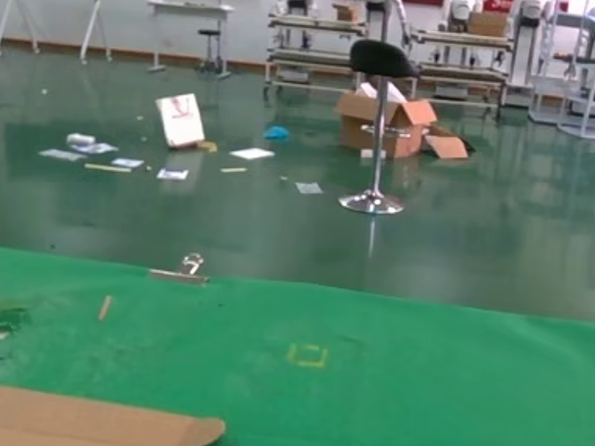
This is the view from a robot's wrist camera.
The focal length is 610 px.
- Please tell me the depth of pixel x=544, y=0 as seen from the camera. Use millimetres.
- about 5145 millimetres
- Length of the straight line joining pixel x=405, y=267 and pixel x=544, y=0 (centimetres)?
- about 373.6 centimetres
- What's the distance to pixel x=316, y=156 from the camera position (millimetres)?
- about 4049 millimetres
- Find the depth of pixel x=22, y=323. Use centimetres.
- about 67.9 centimetres
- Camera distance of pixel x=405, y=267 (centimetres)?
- about 262.4 centimetres
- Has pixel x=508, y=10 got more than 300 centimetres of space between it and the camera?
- yes
